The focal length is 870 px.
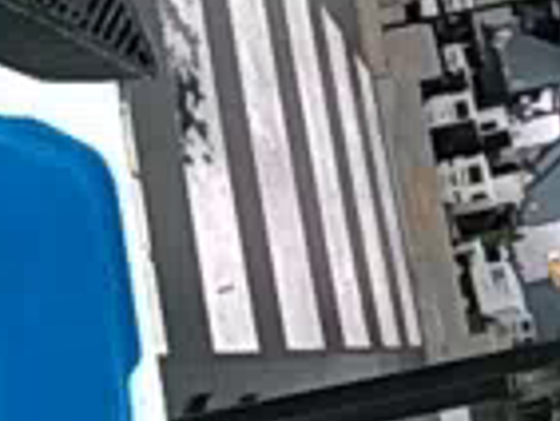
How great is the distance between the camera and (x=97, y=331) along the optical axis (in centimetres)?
48.2

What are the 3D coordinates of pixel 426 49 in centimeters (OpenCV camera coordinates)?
(124.9, -135.5, 724.5)

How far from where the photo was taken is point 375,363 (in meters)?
4.916

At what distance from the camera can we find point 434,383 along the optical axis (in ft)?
5.407

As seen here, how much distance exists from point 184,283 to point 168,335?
223 mm

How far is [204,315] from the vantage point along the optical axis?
2.766 meters

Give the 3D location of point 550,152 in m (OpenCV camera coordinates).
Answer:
(2.325, -0.506, 7.200)

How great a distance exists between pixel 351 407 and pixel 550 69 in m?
6.186

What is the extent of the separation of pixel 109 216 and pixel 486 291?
7145mm

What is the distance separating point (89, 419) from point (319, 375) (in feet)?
11.203

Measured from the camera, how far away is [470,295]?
7.397m

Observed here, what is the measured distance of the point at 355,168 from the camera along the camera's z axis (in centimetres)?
562.1

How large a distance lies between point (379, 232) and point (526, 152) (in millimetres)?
2172

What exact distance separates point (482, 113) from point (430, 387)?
5.952 meters

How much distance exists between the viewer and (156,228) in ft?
8.537

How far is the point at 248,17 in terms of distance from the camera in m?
3.940

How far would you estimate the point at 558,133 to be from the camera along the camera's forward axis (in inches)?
286.42

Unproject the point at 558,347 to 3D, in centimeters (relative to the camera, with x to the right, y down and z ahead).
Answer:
(52.9, 26.2, 157.6)
